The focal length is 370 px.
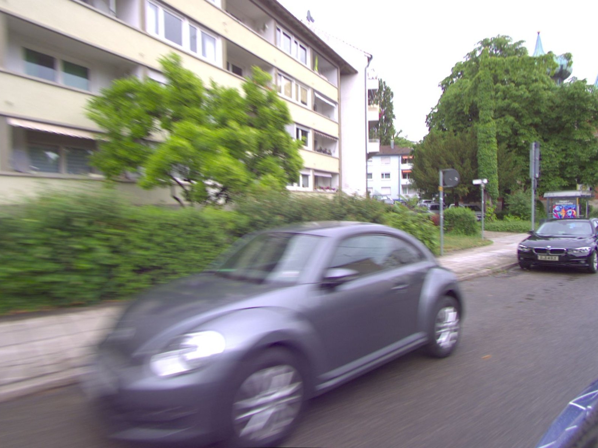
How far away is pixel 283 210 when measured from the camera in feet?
27.3

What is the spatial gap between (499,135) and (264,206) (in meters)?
29.5

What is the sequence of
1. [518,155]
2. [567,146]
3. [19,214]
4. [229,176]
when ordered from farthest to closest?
[567,146] > [518,155] > [229,176] > [19,214]

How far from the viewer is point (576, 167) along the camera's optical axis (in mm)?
29470

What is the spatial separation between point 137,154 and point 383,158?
65.3 meters

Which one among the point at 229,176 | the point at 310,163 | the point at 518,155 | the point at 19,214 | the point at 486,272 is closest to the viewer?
the point at 19,214

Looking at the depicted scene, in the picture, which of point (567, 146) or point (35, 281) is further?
point (567, 146)

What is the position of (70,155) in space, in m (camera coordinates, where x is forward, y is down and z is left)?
(13.11, -2.38, 8.30)

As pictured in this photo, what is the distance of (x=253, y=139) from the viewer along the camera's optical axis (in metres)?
10.4

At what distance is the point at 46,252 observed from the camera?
5290mm

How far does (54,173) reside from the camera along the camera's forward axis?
36.2 ft

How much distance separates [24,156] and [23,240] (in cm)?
856

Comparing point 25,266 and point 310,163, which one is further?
point 310,163

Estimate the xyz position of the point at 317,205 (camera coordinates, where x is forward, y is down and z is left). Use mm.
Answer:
(9123, -426, -443)

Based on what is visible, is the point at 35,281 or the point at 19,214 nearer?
the point at 35,281

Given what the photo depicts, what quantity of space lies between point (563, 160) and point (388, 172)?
4216 cm

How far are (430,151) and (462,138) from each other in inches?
107

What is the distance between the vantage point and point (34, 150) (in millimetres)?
12033

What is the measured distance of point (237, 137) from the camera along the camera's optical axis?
928 centimetres

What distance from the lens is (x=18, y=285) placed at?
515 centimetres

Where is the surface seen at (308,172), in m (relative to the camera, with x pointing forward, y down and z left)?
(25.78, -3.43, -0.61)

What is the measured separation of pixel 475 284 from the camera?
28.0ft

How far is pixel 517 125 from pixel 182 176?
2976cm
